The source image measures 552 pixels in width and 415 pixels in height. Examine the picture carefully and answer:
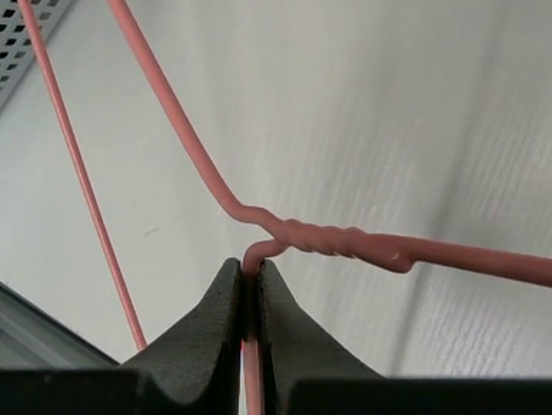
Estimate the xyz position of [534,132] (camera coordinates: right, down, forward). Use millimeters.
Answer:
(98, -29, 215)

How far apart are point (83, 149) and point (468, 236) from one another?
0.23 metres

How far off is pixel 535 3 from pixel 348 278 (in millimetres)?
135

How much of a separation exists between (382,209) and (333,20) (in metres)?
0.09

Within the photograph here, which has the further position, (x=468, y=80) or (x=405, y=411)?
(x=468, y=80)

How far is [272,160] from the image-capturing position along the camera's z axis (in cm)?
27.4

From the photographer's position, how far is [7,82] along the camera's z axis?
1.149 feet

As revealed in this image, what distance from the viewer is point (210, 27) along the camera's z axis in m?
0.29

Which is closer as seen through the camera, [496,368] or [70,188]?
[496,368]

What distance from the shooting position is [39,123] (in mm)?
361

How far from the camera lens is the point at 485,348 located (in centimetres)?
22.8

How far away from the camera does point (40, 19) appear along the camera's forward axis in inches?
12.64

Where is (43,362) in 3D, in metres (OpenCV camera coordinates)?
(-0.156, 0.104, 0.368)

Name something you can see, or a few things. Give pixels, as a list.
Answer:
- pink wire hanger (345, 242)

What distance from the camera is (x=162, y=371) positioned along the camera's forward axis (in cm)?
7.6

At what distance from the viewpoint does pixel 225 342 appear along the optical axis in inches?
3.57

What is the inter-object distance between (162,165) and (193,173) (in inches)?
0.90

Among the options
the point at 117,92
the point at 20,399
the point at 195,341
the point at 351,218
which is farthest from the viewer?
the point at 117,92
